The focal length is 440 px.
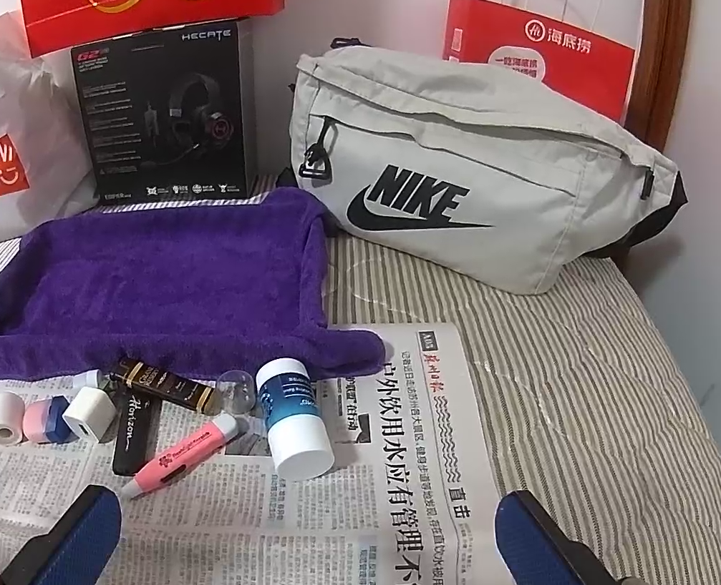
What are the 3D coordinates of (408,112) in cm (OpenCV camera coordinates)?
(5.0, -17.7, 40.6)

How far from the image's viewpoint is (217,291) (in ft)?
1.258

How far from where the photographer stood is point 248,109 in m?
0.508

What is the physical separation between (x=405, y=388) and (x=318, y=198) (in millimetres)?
237

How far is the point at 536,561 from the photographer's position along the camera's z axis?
79mm

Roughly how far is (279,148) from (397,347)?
0.383 m

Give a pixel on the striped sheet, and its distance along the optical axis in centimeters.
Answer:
[601, 392], 33.0 centimeters

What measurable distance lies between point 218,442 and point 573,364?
11.77 inches

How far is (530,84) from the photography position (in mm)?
382

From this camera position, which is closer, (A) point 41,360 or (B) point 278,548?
(B) point 278,548

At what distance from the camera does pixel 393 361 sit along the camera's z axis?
1.088 ft

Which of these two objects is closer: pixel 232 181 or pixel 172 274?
pixel 172 274

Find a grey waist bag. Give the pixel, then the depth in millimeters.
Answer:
(472,172), 386 millimeters

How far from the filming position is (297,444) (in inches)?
9.25

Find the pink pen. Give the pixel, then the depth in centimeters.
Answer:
(185, 456), 24.2 centimeters

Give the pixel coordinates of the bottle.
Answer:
(292,415)

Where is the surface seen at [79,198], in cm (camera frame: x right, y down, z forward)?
(-37.0, -14.3, 50.0)

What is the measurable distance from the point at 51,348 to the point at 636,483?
0.462 m

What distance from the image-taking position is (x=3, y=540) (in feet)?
0.568

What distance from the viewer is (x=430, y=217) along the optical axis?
413 mm

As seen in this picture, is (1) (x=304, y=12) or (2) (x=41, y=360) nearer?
(2) (x=41, y=360)
